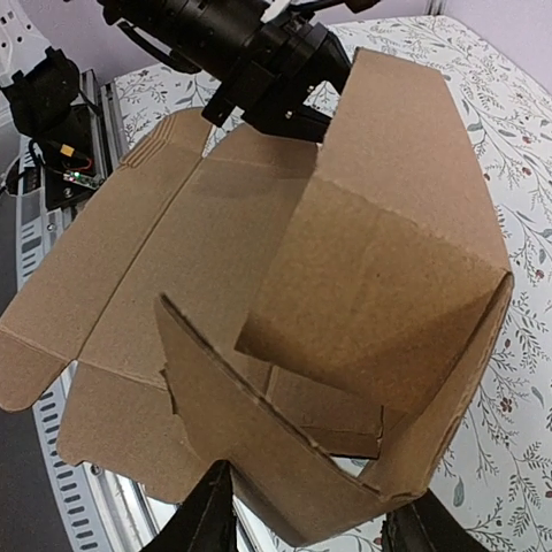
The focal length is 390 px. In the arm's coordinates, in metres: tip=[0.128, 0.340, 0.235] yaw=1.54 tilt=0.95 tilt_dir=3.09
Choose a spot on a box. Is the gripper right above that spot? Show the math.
Box: at (282, 428)
Going straight down, the gripper lands at: (307, 475)
Gap right in the picture ≈ -0.005 m
Gap up in the picture ≈ 0.009 m
Picture right, in the arm's axes = (cos(yaw), sin(yaw)) = (cos(1.54), sin(1.54)) = (0.031, 1.000)
Picture up, in the arm's axes = (-sin(yaw), cos(yaw)) = (-1.000, 0.031)
Move = gap right · picture right + gap up · picture up = -0.005 · (0.031, 1.000) + 0.009 · (-1.000, 0.031) = (-0.009, -0.005) m
Target = tip + move = (0.128, 0.340) + (-0.009, -0.005) = (0.119, 0.335) m
Distance to move = √((-0.009)² + (-0.005)²) = 0.010 m
Lined up (within 0.02 m)? 0.010 < 0.02, so yes
